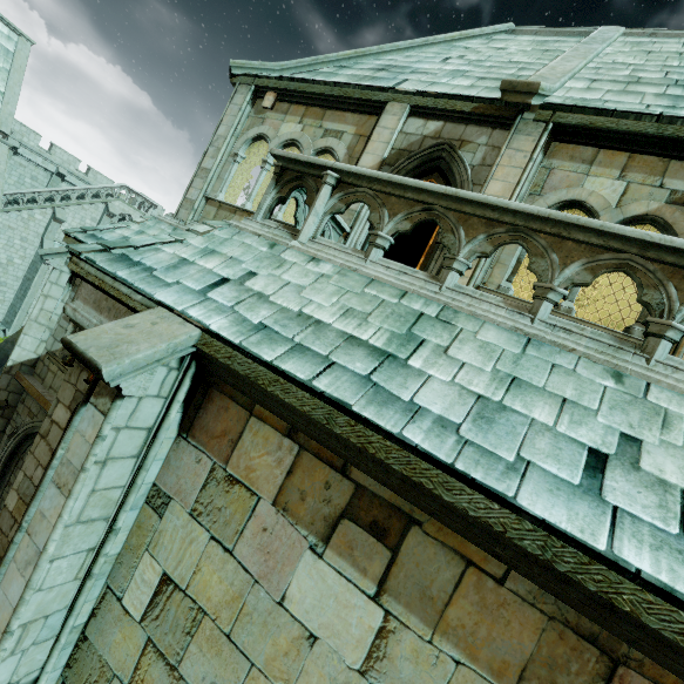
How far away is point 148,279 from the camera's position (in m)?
4.44

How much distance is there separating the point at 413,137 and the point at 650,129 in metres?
3.68

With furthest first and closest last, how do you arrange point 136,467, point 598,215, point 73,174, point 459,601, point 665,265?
point 73,174
point 598,215
point 136,467
point 665,265
point 459,601

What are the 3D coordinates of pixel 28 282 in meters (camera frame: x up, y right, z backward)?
(4.44, -23.55, -27.89)

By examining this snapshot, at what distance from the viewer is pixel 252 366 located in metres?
3.49

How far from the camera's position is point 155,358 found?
3.46m

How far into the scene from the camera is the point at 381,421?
2867mm

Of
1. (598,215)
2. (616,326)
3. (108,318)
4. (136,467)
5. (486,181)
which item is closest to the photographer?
(136,467)

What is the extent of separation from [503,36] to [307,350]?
42.7 feet

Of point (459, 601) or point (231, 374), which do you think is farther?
point (231, 374)

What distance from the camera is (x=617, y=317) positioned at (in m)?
16.6

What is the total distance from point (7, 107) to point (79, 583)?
32318 millimetres

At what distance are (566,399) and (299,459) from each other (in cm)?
235

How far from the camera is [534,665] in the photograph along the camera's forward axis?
249 centimetres

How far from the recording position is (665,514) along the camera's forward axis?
238 centimetres

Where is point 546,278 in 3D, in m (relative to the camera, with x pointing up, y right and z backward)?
(0.64, 2.06, -3.87)

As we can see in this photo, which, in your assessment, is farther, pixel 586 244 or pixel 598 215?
pixel 598 215

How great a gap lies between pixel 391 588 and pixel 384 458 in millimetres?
1075

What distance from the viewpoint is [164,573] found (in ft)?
12.4

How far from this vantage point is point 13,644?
136 inches

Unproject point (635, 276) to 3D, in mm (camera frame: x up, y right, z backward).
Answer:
(606, 2733, -3579)

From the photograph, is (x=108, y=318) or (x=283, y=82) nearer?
(x=108, y=318)

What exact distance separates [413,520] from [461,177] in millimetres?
6058
